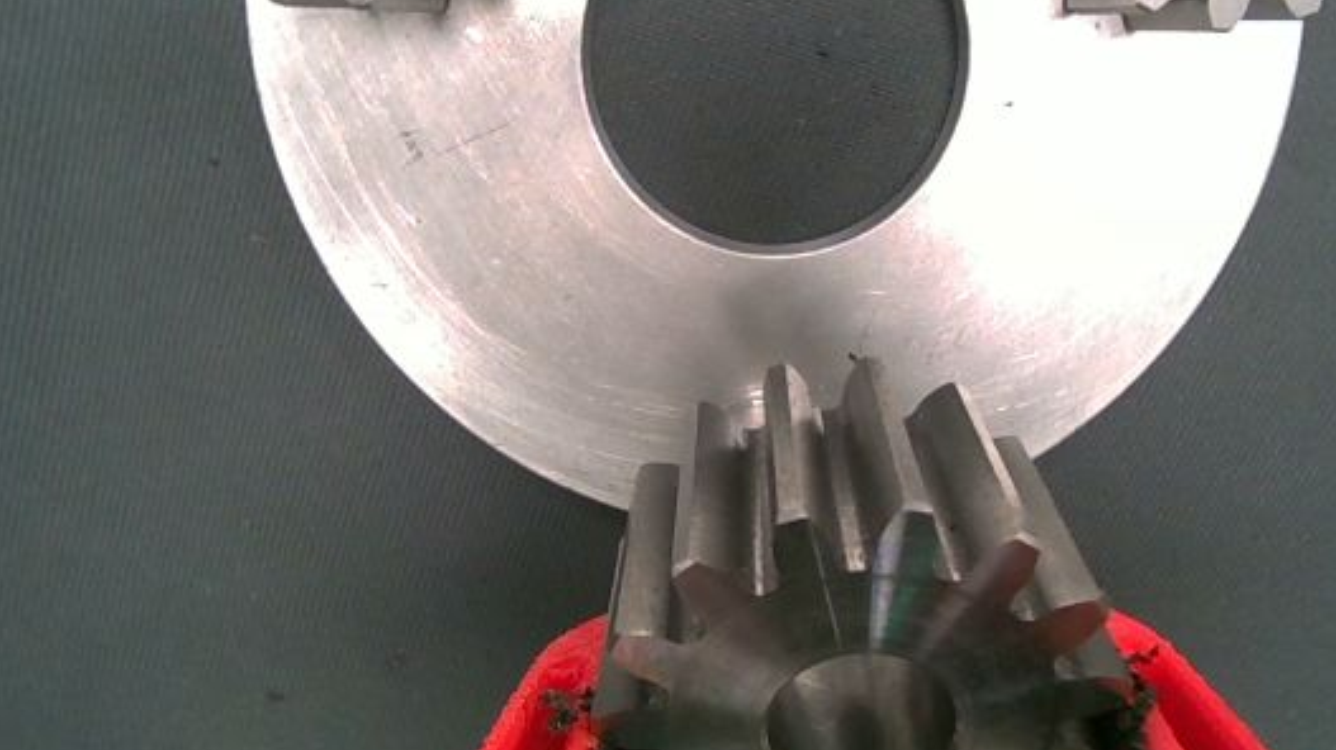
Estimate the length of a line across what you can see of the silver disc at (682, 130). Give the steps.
Real span ≈ 14.2 cm
Edge pixels: (288, 182), (1296, 51)
Apparent span = √((1296 - 288)² + (182 - 51)²) = 1016 px
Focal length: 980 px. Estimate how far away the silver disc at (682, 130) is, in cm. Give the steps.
Depth = focal length · real span / apparent span = 980 · 14.2 / 1016 = 13.7 cm
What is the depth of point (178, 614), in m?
0.17
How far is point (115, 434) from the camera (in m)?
0.16
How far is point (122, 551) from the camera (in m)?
0.17
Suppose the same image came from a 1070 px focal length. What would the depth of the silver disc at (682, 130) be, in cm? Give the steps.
Depth = focal length · real span / apparent span = 1070 · 14.2 / 1016 = 15.0 cm
